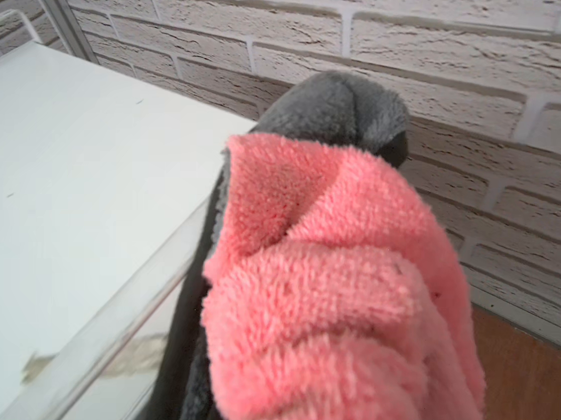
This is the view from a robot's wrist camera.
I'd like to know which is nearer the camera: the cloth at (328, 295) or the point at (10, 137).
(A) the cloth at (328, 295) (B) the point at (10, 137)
A
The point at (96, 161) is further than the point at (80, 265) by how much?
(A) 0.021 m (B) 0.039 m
B
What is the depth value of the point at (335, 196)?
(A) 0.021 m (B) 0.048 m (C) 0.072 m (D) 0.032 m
C
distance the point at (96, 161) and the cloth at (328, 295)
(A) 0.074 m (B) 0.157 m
B
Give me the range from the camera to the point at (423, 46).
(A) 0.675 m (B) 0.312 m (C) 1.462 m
B
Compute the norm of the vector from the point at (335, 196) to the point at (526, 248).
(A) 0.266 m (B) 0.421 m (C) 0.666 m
B
